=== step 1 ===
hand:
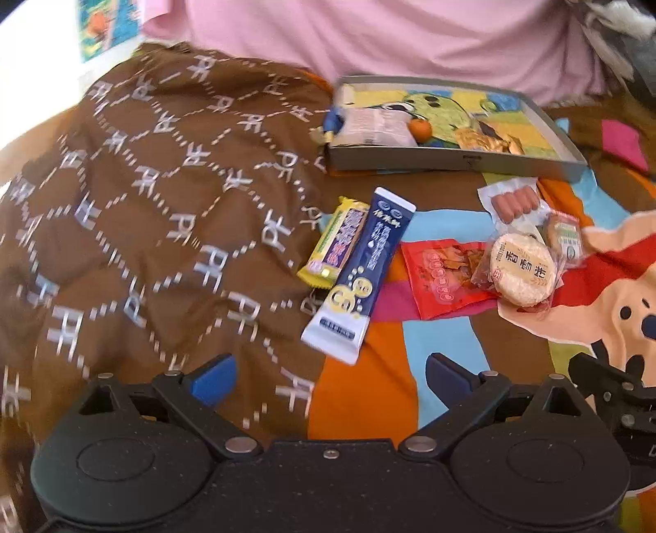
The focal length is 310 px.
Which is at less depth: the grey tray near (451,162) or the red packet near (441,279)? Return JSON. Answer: {"estimate": "red packet"}
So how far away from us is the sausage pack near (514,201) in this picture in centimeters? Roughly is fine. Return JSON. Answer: {"estimate_cm": 30}
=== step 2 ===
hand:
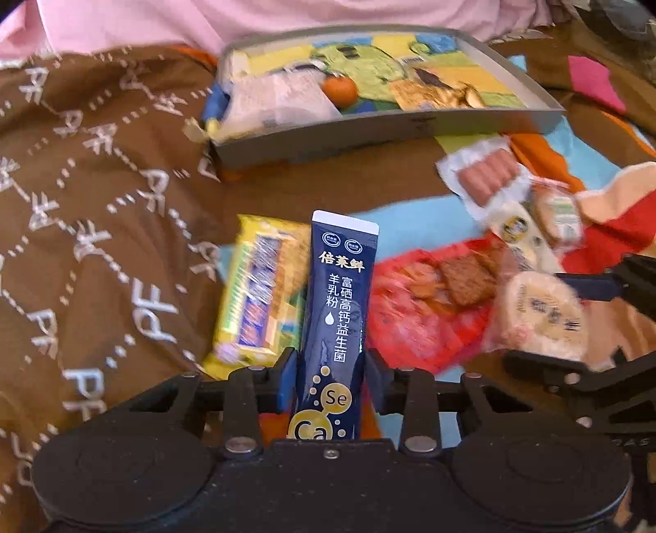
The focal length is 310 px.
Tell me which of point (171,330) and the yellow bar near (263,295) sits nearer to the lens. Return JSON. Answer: {"estimate": "point (171,330)"}
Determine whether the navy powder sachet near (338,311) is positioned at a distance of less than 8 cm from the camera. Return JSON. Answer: {"estimate": false}
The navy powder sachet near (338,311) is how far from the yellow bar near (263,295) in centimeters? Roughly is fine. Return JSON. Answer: {"estimate_cm": 5}
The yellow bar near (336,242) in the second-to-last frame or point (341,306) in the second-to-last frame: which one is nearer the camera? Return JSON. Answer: {"estimate": "point (341,306) in the second-to-last frame"}
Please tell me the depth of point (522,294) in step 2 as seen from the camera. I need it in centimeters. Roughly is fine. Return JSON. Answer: {"estimate_cm": 16}
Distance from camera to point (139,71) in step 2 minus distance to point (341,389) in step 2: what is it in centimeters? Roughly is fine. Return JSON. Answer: {"estimate_cm": 5}
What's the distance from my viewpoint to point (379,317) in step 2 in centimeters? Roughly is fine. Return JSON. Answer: {"estimate_cm": 19}
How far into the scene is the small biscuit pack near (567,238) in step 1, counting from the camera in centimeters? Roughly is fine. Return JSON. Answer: {"estimate_cm": 26}
